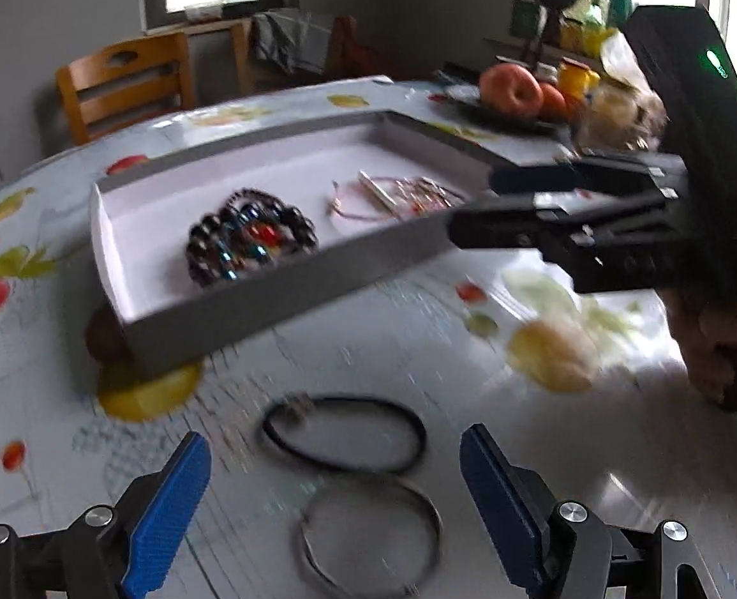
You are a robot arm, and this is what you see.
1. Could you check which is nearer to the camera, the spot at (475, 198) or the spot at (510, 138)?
the spot at (475, 198)
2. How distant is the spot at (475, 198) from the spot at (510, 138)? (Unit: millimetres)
236 mm
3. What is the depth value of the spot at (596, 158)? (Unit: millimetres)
189 mm
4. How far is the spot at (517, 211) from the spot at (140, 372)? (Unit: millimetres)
187 mm
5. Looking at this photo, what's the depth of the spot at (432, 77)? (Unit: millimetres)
1224 mm
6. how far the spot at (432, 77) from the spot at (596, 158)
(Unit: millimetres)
1255 mm
